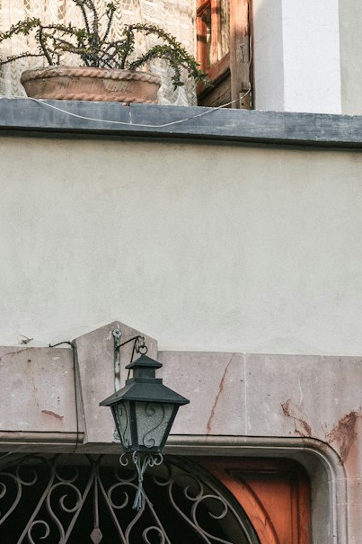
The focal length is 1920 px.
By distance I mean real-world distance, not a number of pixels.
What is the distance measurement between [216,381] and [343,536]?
804 millimetres

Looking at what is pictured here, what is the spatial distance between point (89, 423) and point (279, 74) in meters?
1.72

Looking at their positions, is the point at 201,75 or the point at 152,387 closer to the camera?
the point at 152,387

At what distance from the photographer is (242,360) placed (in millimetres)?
7729

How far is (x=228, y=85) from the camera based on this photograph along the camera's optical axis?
8.59 m

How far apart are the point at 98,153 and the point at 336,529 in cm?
180

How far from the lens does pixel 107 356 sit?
7.60m

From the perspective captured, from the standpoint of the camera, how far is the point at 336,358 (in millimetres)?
7818

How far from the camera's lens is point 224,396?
303 inches

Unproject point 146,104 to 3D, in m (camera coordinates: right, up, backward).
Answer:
(-0.14, 0.69, -7.89)

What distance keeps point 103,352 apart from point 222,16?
1.92 meters

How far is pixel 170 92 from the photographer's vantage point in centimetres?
868

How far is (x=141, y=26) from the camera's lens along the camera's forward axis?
857 centimetres

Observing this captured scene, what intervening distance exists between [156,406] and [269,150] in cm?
137

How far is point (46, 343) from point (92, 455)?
0.52m

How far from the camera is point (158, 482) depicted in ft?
25.9

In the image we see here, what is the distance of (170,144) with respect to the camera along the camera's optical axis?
7.87 m

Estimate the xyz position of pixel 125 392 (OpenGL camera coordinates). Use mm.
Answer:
(-207, -447, -7108)

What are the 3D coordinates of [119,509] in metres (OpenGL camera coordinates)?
(-0.25, -0.97, -7.82)
